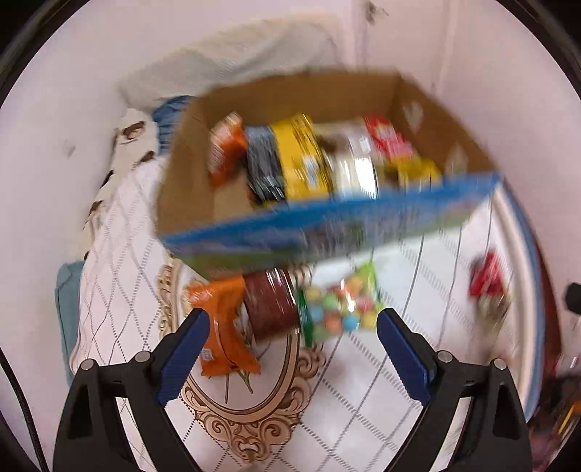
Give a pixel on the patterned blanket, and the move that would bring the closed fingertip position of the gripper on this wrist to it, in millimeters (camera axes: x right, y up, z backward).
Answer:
(363, 399), offset (65, -106, -31)

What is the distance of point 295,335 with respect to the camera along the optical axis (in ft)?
0.653

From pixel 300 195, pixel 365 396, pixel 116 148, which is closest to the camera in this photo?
pixel 365 396

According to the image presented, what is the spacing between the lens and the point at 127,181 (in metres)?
0.302

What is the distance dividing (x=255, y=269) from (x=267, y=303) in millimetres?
34

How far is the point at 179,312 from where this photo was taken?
0.703ft

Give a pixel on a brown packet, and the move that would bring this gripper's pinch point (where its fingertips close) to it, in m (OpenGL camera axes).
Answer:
(270, 305), offset (-0.020, -0.022, -0.076)

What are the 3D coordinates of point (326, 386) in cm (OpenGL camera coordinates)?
(3.2, -12.9, -17.4)

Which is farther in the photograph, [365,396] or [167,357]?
[365,396]

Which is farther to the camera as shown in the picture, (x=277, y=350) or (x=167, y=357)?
(x=277, y=350)

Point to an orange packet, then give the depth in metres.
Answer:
(225, 326), 0.193 metres

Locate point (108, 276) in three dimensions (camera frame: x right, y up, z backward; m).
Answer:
(-0.265, -0.045, -0.240)

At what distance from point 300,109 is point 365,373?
325 mm

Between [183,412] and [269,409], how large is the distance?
0.308ft

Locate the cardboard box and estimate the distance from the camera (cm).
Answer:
[290, 98], 25.2 cm

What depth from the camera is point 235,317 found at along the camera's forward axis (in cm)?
20.6

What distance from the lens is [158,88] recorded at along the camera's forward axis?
896 millimetres

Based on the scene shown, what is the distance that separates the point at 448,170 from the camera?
0.672ft

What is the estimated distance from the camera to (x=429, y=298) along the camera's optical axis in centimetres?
18.9

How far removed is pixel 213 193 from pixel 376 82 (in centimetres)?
27.3

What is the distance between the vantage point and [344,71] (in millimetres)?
223
